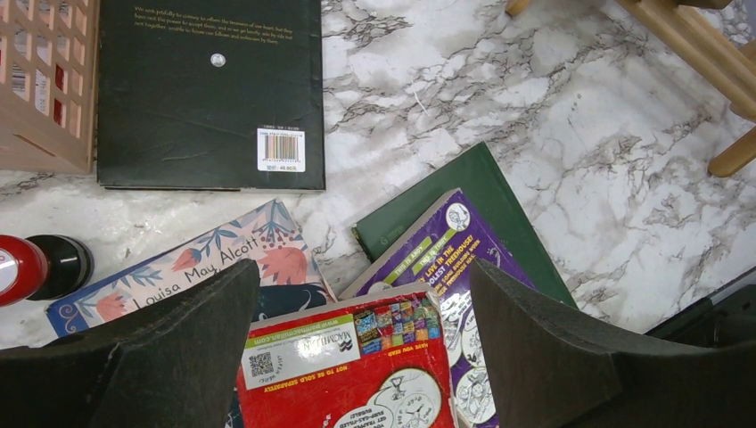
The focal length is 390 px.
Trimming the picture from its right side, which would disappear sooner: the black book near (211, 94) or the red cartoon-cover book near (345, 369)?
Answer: The red cartoon-cover book
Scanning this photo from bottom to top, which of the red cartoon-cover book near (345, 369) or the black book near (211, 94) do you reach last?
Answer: The black book
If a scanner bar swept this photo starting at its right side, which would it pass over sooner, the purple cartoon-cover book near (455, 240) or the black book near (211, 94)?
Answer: The purple cartoon-cover book
